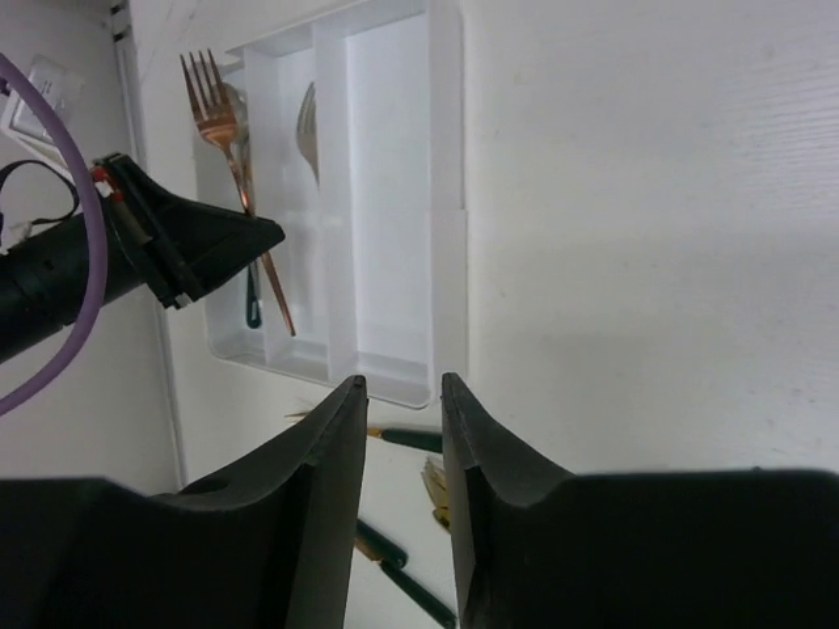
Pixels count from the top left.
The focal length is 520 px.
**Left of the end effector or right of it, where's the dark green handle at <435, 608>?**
right

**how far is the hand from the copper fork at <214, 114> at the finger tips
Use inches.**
around 14.9 inches

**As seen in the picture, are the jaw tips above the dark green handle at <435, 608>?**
yes

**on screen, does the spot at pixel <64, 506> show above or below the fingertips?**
below

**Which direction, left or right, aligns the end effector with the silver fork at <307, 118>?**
left

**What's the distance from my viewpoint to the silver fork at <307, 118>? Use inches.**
around 16.4 inches

